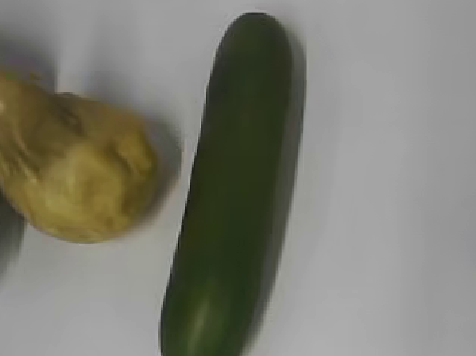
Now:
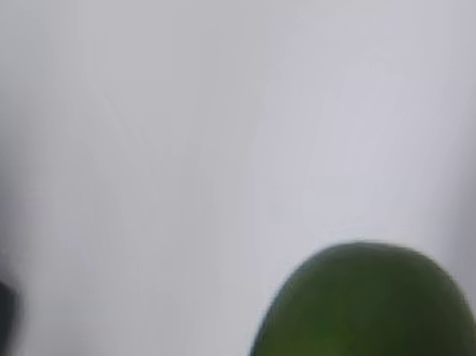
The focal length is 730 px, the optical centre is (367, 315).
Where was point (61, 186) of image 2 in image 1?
out of view
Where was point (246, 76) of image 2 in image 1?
out of view
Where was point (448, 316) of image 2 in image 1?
moved
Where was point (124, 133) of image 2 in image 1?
out of view
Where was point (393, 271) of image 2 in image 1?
moved
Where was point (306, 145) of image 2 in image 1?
out of view
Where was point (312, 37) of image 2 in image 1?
out of view
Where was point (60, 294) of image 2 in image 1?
out of view
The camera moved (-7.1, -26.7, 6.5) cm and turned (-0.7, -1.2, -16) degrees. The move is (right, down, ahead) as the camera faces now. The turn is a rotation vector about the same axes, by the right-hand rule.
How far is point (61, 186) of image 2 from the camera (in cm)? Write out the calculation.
In image 1: out of view, so can't triangulate
Depth by eye ≈ 37.2 cm
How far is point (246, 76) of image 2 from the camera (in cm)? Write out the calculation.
In image 1: out of view, so can't triangulate
Depth by eye ≈ 36.9 cm
